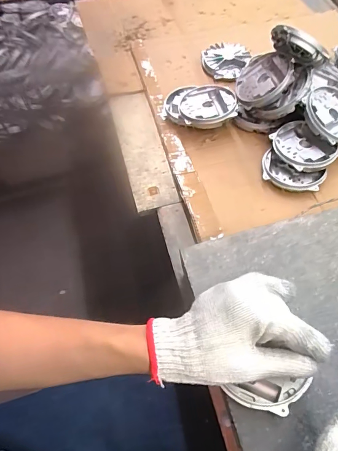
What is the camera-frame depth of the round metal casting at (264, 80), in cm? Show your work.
Edges: (283, 57), (241, 106)
Physical span across the view ≈ 11.8 cm
Apparent span = √((283 − 241)² + (106 − 57)²) = 65 px
Focal length ≈ 360 px
Depth = focal length × physical span ÷ apparent span = 360 × 11.8 ÷ 65 = 65.4 cm
